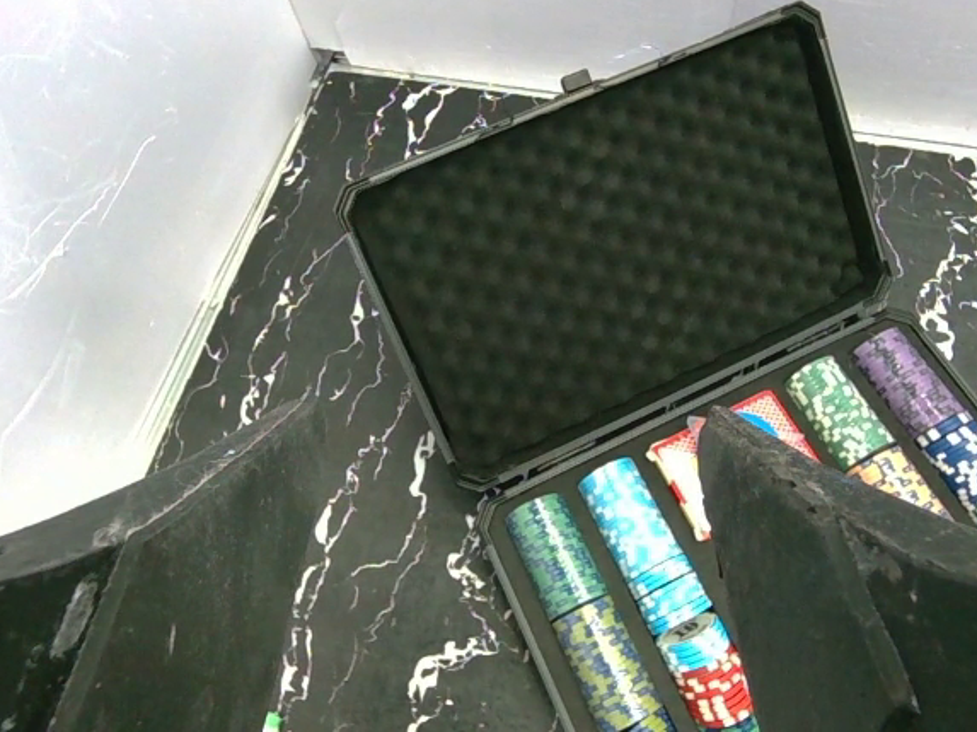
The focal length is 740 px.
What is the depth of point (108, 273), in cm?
53.0
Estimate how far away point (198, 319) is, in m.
0.610
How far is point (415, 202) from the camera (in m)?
0.452
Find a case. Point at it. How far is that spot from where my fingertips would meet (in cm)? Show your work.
Where the fingertips would meet: at (506, 417), depth ≈ 14.9 cm
Case: at (619, 255), depth ≈ 49.0 cm
Forward = object depth − fingertip depth = 49.0 − 14.9 = 34.1 cm
Right of the fingertips ≈ 6.9 cm
Down from the fingertips ≈ -6.7 cm
Total distance = √(forward² + right² + down²) = √(34.1² + 6.9² + (-6.7)²) = 35.4 cm
